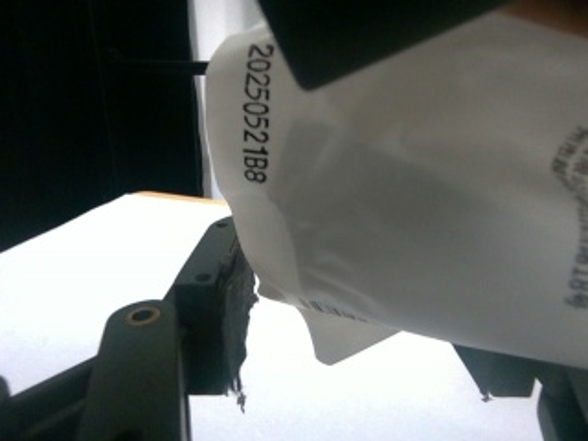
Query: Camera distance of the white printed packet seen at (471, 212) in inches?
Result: 2.2
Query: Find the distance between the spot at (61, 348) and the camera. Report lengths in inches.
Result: 10.8
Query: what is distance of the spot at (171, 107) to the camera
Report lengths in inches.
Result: 55.8
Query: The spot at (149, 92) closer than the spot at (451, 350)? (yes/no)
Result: No
